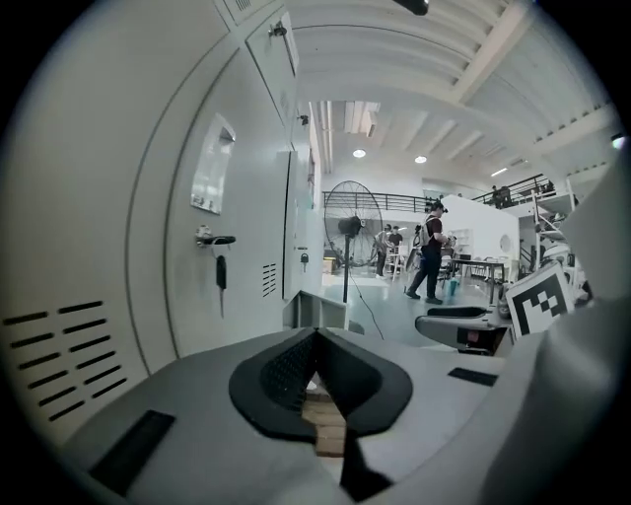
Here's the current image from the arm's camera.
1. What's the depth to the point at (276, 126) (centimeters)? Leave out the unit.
25.9
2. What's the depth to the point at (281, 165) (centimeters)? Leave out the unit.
31.7
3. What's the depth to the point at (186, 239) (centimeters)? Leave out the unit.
10.3
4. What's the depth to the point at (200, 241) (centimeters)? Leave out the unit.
11.8
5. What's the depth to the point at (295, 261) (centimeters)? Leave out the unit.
43.5
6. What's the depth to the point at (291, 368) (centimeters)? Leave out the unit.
7.4
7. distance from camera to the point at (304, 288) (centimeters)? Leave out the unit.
68.1
